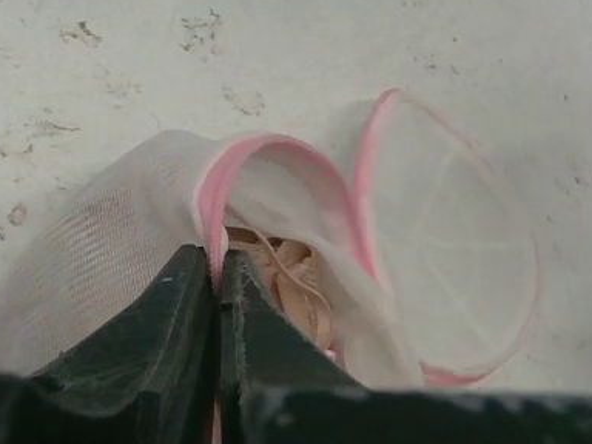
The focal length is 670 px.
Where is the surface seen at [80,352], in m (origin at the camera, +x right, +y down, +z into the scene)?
(-0.028, 0.017, 0.086)

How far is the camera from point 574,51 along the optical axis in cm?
55.5

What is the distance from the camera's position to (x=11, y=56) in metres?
0.301

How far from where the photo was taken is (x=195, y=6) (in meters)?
0.371

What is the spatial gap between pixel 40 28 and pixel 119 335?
10.61 inches

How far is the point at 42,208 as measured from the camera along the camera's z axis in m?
0.282

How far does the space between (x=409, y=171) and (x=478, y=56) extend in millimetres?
142

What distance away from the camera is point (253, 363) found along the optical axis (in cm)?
8.4

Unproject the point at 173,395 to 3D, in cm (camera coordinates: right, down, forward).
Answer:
(-1.4, 2.0, 7.8)

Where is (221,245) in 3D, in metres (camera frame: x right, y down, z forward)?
(-0.016, 0.005, 0.143)

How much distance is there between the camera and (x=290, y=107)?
377mm

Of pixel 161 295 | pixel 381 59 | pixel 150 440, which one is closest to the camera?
pixel 150 440

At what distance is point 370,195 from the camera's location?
37.2cm

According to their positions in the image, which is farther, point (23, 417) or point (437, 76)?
point (437, 76)

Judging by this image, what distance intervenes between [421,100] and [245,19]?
0.408 feet

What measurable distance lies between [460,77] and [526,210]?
101 millimetres

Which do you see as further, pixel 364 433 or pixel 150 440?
pixel 150 440

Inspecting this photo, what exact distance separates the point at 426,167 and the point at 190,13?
0.166 metres

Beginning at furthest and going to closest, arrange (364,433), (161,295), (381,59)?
(381,59) > (161,295) > (364,433)

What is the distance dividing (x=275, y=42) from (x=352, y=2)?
8.1 centimetres

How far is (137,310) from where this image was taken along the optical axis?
10.2 cm

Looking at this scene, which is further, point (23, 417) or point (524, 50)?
point (524, 50)

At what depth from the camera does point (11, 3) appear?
31.2 cm
